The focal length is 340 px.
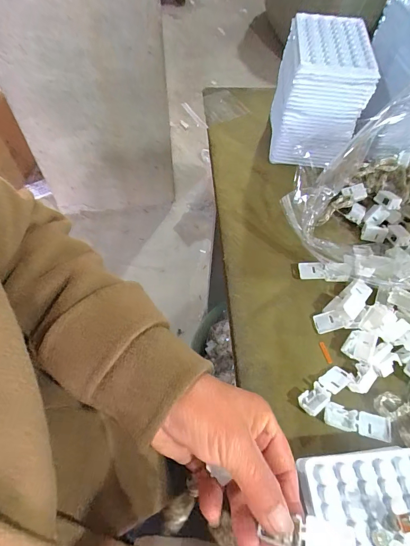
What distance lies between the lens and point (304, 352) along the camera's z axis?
0.34m

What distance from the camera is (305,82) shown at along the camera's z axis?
0.36 metres

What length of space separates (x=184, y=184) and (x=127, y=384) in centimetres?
135.1

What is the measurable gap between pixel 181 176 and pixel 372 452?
1.35m

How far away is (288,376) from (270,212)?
0.20m

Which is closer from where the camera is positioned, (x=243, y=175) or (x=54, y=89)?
(x=243, y=175)

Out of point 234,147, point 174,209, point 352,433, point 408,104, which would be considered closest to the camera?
point 352,433

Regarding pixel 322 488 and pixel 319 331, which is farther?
pixel 319 331

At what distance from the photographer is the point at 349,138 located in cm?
41.0

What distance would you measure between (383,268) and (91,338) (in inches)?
12.04

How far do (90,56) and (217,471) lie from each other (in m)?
0.89

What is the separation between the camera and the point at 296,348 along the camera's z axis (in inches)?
13.25

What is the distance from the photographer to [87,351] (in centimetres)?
23.5

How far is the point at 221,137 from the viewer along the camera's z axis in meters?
0.49

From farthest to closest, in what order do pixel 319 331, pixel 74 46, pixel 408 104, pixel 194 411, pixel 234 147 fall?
pixel 74 46
pixel 234 147
pixel 408 104
pixel 319 331
pixel 194 411

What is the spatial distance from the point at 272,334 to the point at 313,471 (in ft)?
0.41

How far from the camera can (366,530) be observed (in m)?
0.24

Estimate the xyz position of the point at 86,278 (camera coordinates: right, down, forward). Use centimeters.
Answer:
(-9.4, 0.4, 26.8)

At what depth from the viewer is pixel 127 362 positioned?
0.753 ft

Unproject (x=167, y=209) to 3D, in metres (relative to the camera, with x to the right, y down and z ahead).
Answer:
(-0.146, -0.244, 1.294)

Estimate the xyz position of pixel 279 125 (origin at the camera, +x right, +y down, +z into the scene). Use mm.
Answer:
(94, -187, 422)

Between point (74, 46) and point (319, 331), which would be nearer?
point (319, 331)

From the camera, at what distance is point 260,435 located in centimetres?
23.2
